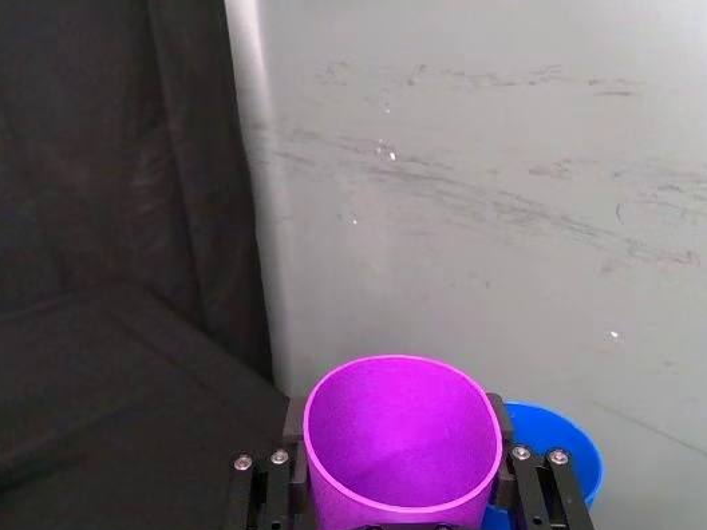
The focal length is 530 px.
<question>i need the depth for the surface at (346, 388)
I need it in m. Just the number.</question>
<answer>0.164</answer>
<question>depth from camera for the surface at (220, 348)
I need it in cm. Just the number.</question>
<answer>62.0</answer>
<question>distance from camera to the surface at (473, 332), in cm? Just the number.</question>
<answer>68.2</answer>
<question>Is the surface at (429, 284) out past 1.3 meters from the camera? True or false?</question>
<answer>false</answer>
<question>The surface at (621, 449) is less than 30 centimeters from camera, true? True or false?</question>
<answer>false</answer>
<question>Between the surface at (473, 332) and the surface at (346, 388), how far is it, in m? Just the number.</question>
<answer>0.544</answer>
